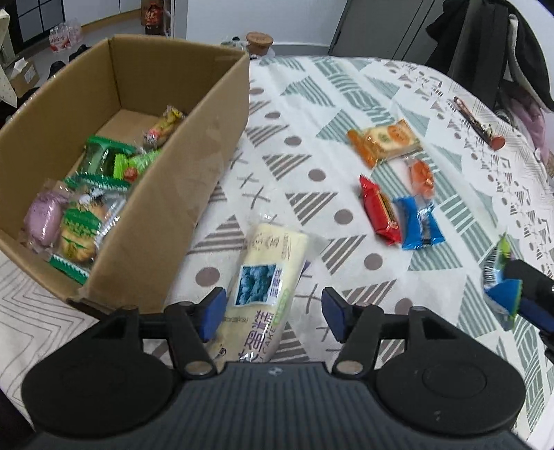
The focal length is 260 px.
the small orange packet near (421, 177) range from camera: 239 mm
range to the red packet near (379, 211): 205 mm
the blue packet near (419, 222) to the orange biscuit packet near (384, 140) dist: 99 mm
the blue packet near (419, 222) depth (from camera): 203 mm
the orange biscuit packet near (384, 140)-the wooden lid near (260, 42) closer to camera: The orange biscuit packet
